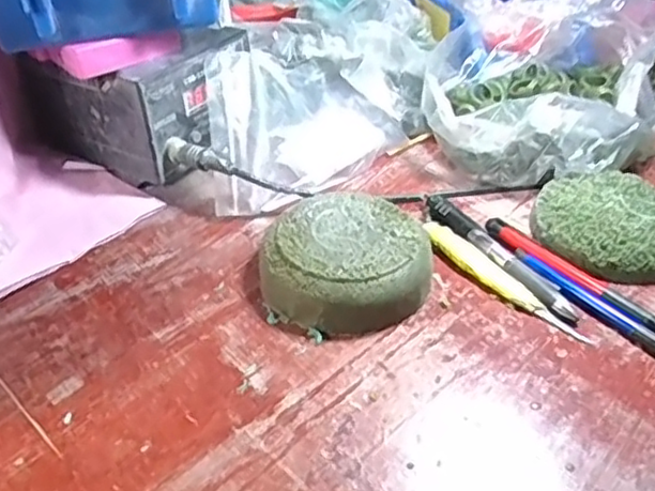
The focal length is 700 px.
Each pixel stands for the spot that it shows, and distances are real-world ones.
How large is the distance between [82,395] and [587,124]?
379 mm

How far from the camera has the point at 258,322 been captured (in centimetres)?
42.2

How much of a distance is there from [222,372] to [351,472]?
3.73 inches

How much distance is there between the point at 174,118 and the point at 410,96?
19.9 centimetres

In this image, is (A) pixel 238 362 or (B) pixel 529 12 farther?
(B) pixel 529 12

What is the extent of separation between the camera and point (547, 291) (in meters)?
0.436

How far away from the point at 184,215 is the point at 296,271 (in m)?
0.131

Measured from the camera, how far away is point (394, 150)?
57.7 centimetres

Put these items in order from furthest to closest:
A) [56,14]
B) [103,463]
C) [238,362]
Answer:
[56,14], [238,362], [103,463]

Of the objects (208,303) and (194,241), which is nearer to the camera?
(208,303)

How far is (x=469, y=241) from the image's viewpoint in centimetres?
46.9

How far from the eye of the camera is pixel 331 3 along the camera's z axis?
659 mm

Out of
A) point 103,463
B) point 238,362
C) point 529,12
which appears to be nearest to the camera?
point 103,463

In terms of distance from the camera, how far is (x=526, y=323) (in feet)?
1.388

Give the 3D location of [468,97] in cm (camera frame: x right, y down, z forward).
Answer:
(11.1, -11.7, 55.5)

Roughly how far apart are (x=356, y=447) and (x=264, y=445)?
0.152 feet

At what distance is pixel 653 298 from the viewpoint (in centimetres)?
44.1

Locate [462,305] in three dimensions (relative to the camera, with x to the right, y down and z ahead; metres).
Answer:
(0.084, 0.037, 0.435)

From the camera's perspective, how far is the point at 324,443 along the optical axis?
35.6 centimetres

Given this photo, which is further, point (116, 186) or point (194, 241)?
point (116, 186)

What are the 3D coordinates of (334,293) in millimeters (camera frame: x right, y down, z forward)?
(4, 28, 403)

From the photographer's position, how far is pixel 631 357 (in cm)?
40.2

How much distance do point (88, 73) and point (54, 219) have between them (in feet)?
0.338
